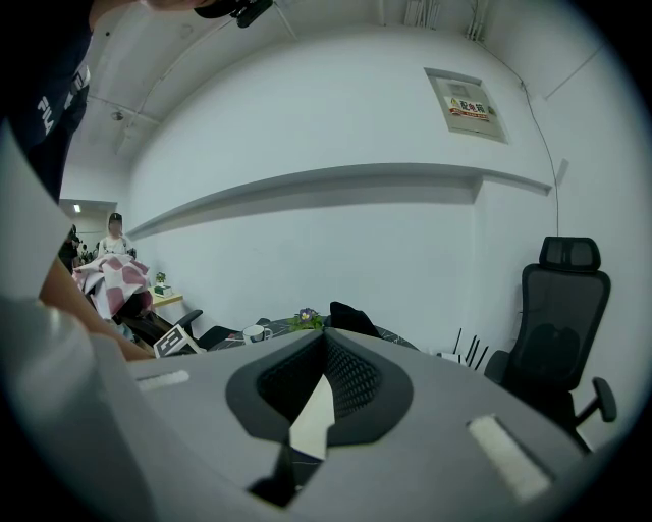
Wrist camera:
- depth check: the spot at pixel (225, 235) vs the spot at pixel (347, 153), which is farther
= spot at pixel (225, 235)
- depth check: the spot at pixel (290, 278) vs the spot at pixel (285, 343), which is farther
= spot at pixel (290, 278)
- depth check: the spot at pixel (426, 206) vs the spot at pixel (214, 205), which is farther
= spot at pixel (214, 205)
- How long would a straight line from the spot at pixel (347, 153) to the spot at pixel (225, 235) be (centimetres)?
= 98.8
- How far does the spot at pixel (290, 278) sit from the spot at pixel (214, 205) (centimetres)?
= 86.1
